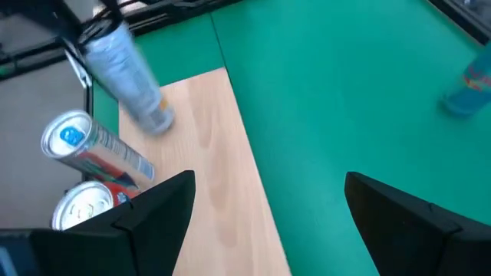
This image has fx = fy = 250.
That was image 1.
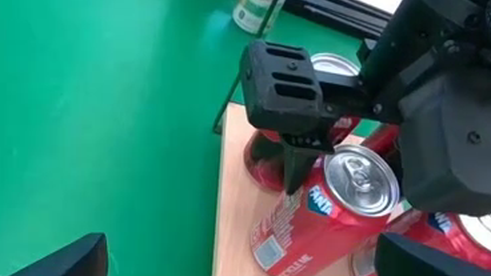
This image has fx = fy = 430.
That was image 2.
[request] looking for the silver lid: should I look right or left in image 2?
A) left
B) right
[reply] B
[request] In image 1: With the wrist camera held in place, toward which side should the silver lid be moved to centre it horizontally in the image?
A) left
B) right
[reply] B
